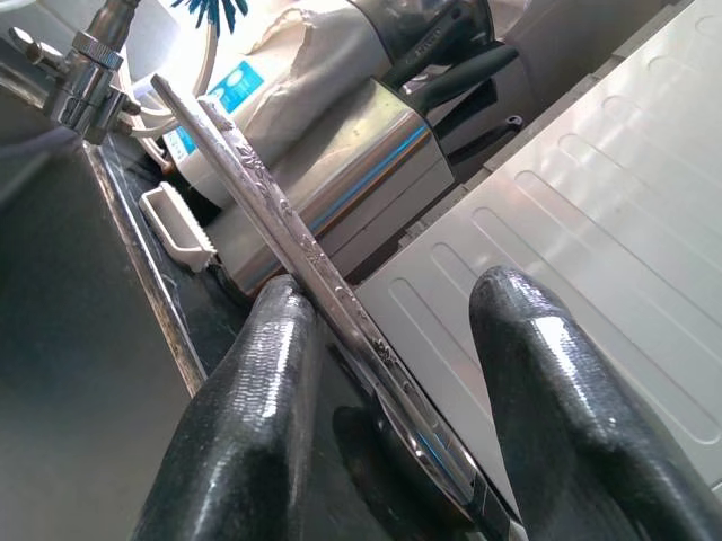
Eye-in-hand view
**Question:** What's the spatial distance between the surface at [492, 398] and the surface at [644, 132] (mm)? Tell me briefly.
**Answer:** About 655 mm.

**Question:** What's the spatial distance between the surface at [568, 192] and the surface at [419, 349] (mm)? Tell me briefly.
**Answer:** About 298 mm.

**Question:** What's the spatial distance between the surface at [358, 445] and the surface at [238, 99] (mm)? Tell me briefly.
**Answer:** About 339 mm.

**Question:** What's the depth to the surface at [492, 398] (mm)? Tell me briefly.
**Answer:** Roughly 85 mm.

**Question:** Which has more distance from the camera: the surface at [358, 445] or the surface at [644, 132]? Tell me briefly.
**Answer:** The surface at [644, 132], I'd say.

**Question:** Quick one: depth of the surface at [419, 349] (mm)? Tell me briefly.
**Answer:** Roughly 617 mm from the viewpoint.

